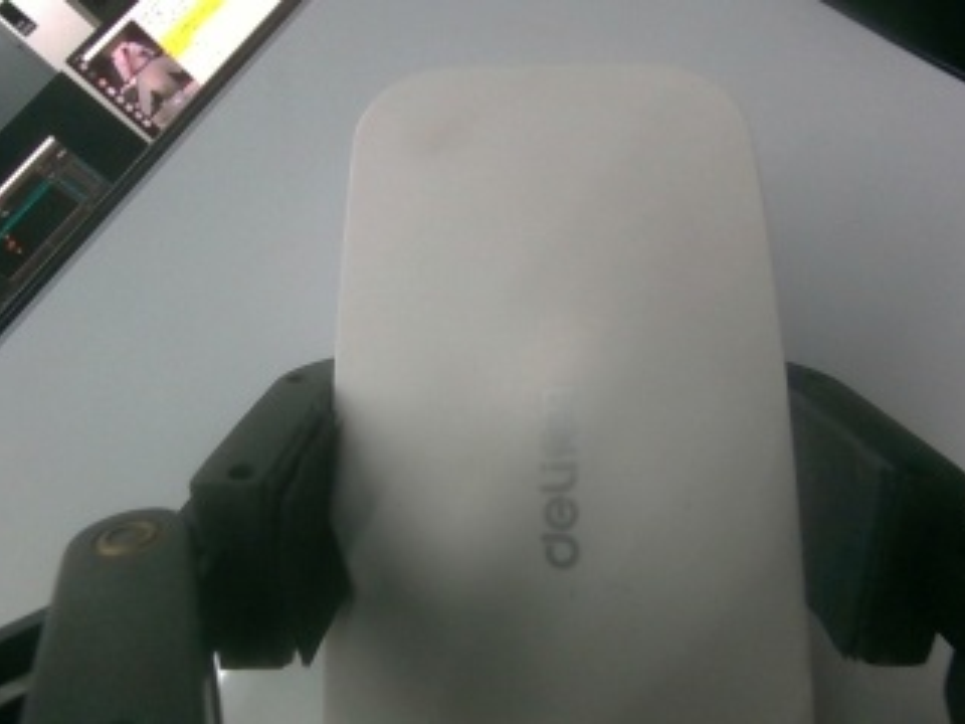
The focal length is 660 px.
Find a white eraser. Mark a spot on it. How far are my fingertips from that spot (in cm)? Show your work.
Where the fingertips would meet: at (541, 405), depth ~ 11.4 cm
White eraser: at (556, 375), depth ~ 8.8 cm
Ahead = object depth - fingertip depth = 8.8 - 11.4 = -2.6 cm
Right of the fingertips ~ 0.0 cm
Down from the fingertips ~ -0.6 cm
Total distance = sqrt(ahead**2 + right**2 + down**2) = sqrt((-2.6)**2 + 0.0**2 + (-0.6)**2) = 2.7 cm
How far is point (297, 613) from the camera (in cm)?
7.4
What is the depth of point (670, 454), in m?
0.085
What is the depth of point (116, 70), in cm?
147.3
